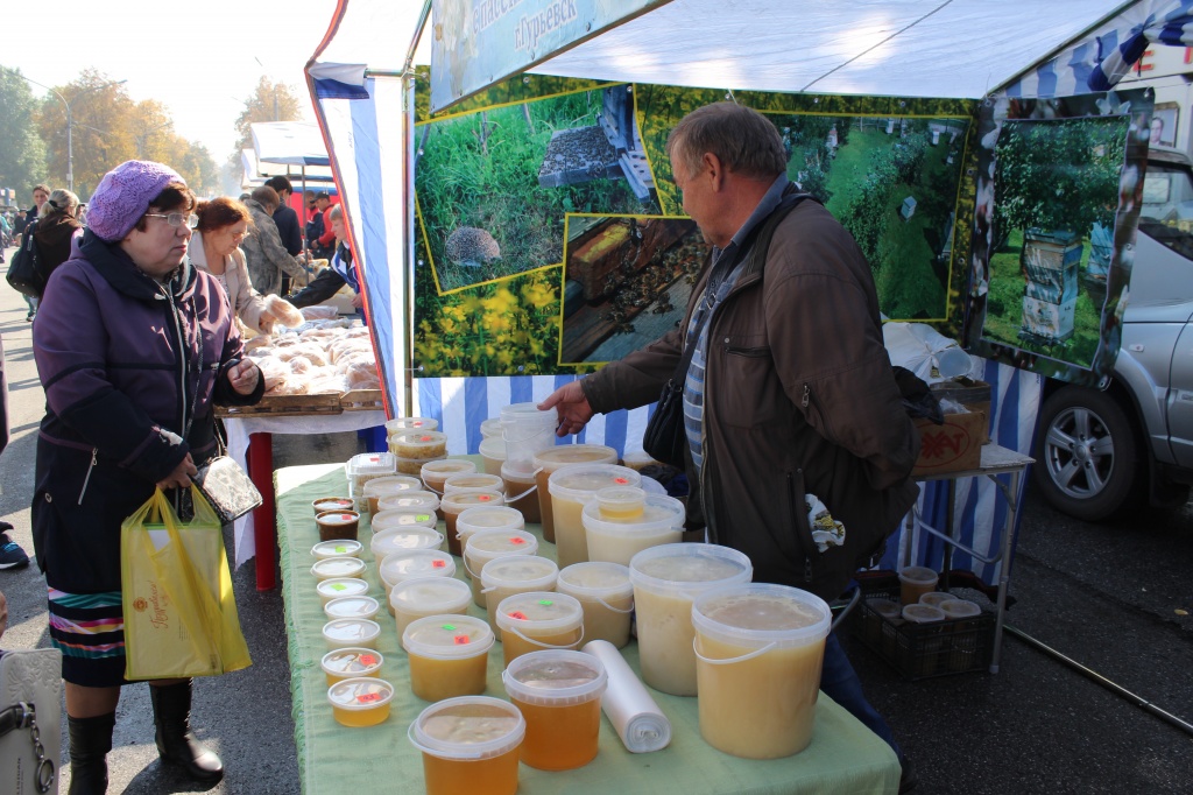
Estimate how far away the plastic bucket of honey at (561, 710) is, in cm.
141.1
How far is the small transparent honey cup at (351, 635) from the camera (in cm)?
187.5
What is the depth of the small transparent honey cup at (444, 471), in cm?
271.3
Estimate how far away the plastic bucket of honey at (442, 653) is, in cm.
162.9
